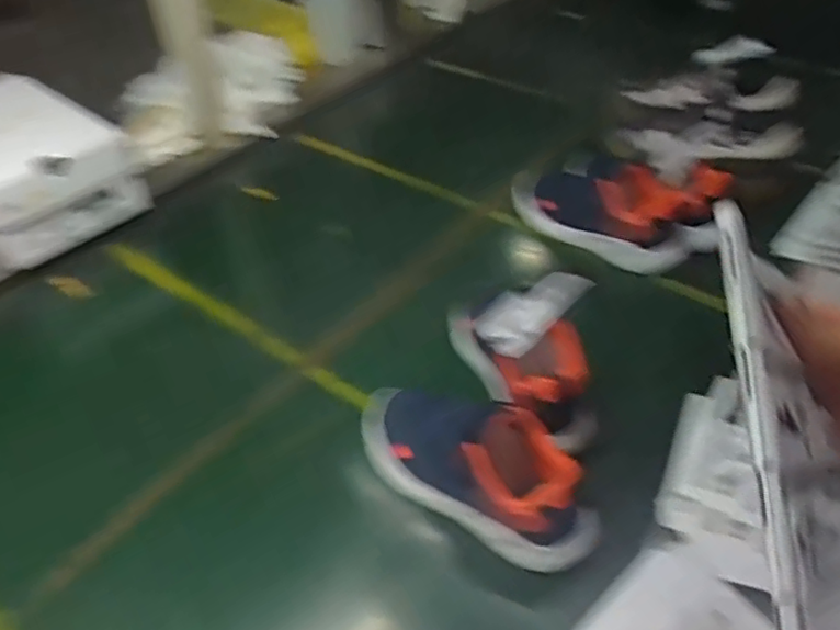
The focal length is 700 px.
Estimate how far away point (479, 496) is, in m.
0.544
